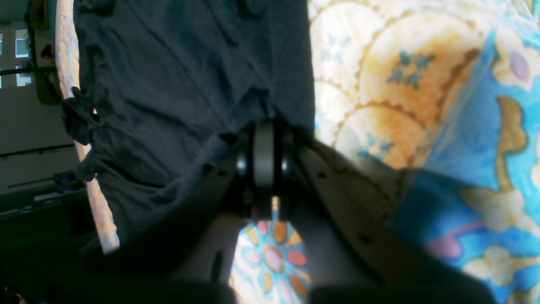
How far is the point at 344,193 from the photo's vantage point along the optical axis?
7.2 centimetres

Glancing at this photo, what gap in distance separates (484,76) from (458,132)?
16 mm

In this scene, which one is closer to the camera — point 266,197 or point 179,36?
point 266,197

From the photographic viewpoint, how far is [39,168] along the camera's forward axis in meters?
2.195

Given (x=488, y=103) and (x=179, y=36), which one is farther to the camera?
(x=179, y=36)

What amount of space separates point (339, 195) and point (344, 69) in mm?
48

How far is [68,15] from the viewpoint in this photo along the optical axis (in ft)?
1.372

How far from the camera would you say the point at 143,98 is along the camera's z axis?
0.629 ft

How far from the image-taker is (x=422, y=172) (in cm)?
7.6

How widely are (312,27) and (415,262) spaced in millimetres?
88

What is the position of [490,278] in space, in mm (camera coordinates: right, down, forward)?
(67, 38, 69)

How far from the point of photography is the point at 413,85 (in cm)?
7.3

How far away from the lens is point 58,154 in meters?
2.263

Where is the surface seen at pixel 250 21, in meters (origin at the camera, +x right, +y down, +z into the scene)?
(-0.009, -0.059, 0.104)

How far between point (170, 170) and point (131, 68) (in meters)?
0.103

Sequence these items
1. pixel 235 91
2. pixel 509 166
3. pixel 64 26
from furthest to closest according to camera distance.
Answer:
1. pixel 64 26
2. pixel 235 91
3. pixel 509 166

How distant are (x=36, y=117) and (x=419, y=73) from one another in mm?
3113

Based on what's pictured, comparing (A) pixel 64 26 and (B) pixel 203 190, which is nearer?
(B) pixel 203 190

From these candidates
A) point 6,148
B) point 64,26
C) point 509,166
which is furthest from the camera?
point 6,148

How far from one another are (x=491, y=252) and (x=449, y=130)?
38 millimetres

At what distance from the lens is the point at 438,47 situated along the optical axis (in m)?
0.067

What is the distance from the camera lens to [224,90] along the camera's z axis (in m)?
0.125

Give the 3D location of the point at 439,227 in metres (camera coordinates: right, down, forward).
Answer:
(0.056, 0.025, 0.075)
